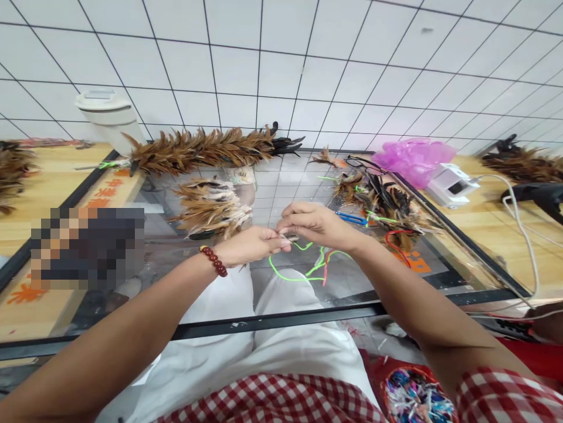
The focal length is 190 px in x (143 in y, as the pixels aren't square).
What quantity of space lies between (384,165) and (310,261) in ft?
2.867

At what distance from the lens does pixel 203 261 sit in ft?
0.703

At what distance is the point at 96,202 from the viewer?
1.138 ft

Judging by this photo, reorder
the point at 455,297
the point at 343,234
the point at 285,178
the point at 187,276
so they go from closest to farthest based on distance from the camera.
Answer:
the point at 187,276 < the point at 343,234 < the point at 455,297 < the point at 285,178

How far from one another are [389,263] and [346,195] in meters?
0.250

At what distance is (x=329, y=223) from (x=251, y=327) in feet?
0.668

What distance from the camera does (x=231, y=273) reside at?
1.495ft

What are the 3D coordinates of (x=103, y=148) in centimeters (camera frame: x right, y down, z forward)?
(-49.1, -22.8, 49.0)

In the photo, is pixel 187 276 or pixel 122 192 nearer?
pixel 187 276

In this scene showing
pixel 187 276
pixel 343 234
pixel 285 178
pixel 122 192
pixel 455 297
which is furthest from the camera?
pixel 285 178

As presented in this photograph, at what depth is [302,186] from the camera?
84.1 cm

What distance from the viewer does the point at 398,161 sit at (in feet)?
1.795

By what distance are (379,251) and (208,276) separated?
230 millimetres

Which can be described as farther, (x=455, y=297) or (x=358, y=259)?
(x=455, y=297)

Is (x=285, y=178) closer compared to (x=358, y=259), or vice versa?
(x=358, y=259)

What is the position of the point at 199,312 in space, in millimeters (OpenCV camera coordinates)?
(-174, 286, 383)

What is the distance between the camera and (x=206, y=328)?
0.224 metres

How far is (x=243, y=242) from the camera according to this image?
0.247m

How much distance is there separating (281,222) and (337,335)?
39.9 centimetres

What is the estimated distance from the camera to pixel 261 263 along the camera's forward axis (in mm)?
1049

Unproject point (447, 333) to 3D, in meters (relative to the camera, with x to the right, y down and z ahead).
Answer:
(0.189, 0.184, 0.218)

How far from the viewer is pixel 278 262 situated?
41.96 inches

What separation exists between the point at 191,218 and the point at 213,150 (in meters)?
0.240
